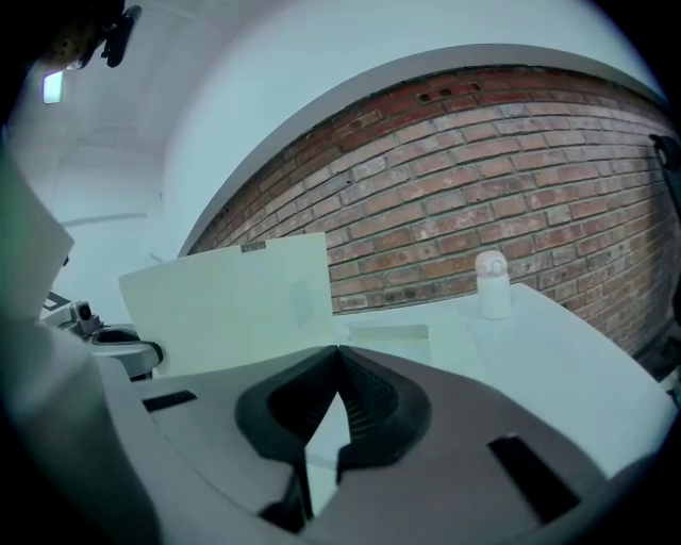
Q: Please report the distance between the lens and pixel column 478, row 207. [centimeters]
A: Roughly 34.2cm.
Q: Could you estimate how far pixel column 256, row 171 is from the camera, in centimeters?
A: It's about 61.1cm away.
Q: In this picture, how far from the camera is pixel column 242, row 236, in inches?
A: 30.4in.
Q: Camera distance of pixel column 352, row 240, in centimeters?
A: It's roughly 51.8cm from the lens.
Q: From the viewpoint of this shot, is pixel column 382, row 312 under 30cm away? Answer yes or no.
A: No
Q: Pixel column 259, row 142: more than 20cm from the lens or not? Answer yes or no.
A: Yes
